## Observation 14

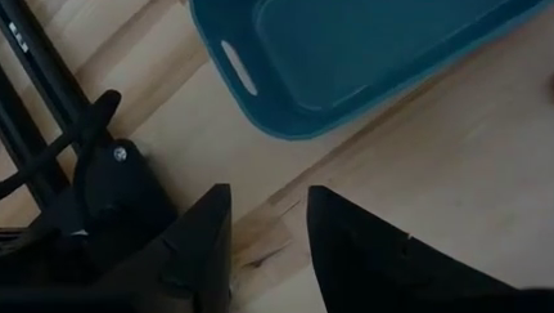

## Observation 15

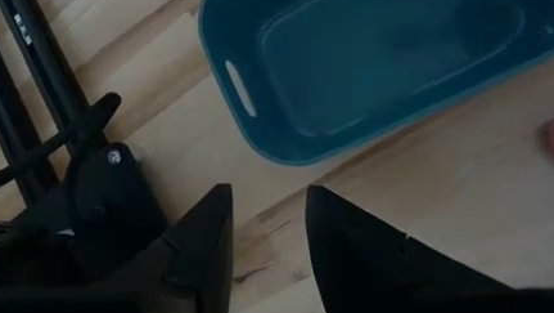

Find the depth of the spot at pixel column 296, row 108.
roughly 24.8 cm
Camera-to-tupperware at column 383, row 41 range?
roughly 23.5 cm
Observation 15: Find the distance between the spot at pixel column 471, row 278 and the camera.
roughly 6.5 cm
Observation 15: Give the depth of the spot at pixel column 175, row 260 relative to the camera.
roughly 6.6 cm
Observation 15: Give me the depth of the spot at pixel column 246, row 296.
roughly 26.5 cm
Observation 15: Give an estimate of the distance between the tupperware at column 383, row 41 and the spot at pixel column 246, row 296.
roughly 17.3 cm
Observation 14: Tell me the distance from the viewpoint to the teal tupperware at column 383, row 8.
roughly 22.6 cm
